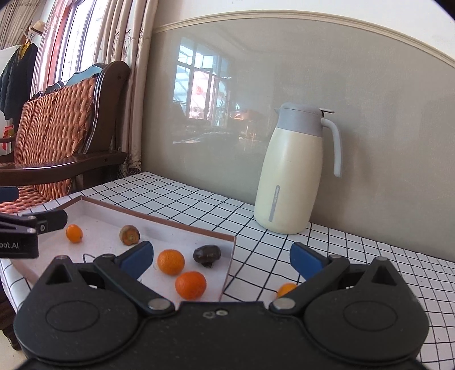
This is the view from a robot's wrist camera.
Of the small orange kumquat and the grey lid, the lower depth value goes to the small orange kumquat.
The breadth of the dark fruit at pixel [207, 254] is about 38 millimetres.
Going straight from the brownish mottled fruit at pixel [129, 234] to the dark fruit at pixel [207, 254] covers 138 millimetres.
